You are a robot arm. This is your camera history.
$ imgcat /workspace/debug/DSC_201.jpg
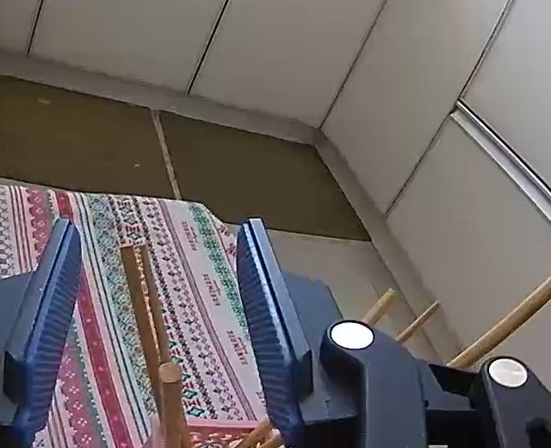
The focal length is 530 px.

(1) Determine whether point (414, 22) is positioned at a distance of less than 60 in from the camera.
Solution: Yes.
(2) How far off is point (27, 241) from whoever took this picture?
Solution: From the viewpoint of this photo, point (27, 241) is 17.9 in away.
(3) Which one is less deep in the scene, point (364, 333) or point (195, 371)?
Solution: Between point (195, 371) and point (364, 333), the nearer to the camera turns out to be point (364, 333).
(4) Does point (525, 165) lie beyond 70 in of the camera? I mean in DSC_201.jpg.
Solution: No.
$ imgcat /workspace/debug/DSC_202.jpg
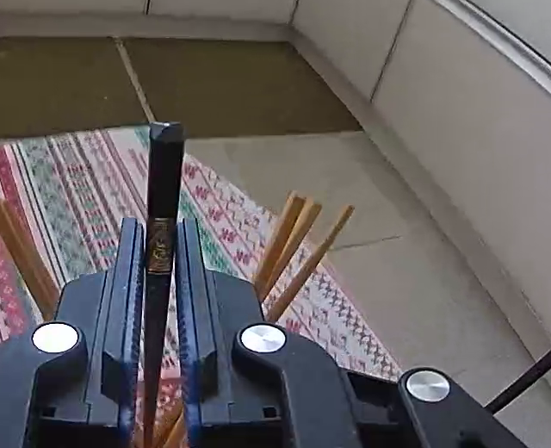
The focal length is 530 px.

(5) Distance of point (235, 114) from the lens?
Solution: From the look of it, point (235, 114) is 44.1 in from the camera.
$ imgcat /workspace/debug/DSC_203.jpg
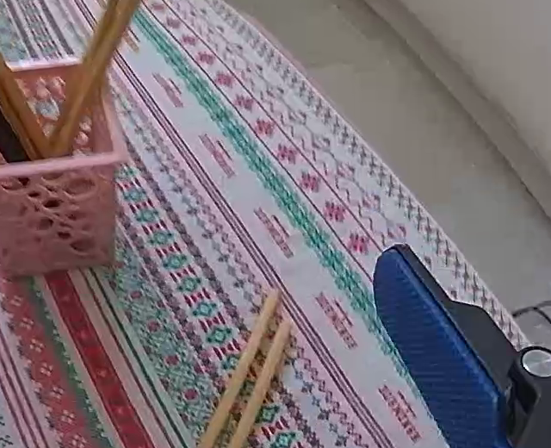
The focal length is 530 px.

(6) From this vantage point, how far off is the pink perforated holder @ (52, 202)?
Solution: From the viewpoint of this photo, the pink perforated holder @ (52, 202) is 9.2 in away.
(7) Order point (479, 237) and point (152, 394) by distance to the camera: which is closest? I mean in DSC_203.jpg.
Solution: When point (479, 237) and point (152, 394) are compared by distance to the camera, the closer is point (152, 394).
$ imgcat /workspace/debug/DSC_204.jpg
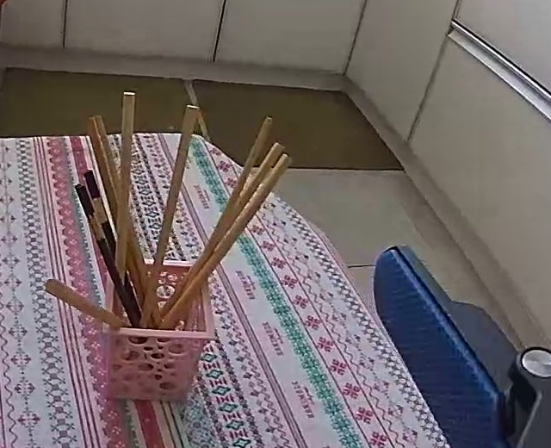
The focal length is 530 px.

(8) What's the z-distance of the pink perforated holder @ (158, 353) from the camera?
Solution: In camera coordinates, the pink perforated holder @ (158, 353) has a depth of 14.9 in.
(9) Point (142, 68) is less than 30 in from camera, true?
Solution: No.
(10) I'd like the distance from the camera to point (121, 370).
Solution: The range from the camera to point (121, 370) is 15.2 in.
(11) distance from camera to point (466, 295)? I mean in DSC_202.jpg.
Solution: From the look of it, point (466, 295) is 37.2 in from the camera.
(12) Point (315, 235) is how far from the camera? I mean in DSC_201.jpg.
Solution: Measured from the camera, point (315, 235) is 47.7 in away.
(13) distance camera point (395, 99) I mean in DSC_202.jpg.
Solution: Point (395, 99) has a depth from the camera of 42.2 in.
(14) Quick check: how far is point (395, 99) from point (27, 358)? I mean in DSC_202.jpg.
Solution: The direct distance between point (395, 99) and point (27, 358) works out to 42.3 in.
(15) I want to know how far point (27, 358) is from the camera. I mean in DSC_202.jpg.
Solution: Measured from the camera, point (27, 358) is 2.9 in away.
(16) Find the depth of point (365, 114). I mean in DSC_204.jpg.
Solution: Measured from the camera, point (365, 114) is 58.9 in away.
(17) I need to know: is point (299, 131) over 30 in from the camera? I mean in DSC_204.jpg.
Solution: Yes.
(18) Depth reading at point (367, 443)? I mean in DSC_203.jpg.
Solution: Looking through the camera, point (367, 443) is about 11.3 in away.
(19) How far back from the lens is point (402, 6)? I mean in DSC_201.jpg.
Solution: Seen from the camera, point (402, 6) lies at a depth of 47.5 in.
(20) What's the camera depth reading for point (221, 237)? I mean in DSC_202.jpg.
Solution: Point (221, 237) has a depth from the camera of 20.0 in.
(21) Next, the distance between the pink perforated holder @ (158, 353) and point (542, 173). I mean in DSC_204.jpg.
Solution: The distance from the pink perforated holder @ (158, 353) to point (542, 173) is 29.9 in.
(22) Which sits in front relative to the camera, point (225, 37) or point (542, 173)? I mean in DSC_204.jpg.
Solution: Of point (225, 37) and point (542, 173), the one in front from the camera's view is point (542, 173).
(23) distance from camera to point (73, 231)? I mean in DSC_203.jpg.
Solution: In camera coordinates, point (73, 231) has a depth of 10.2 in.
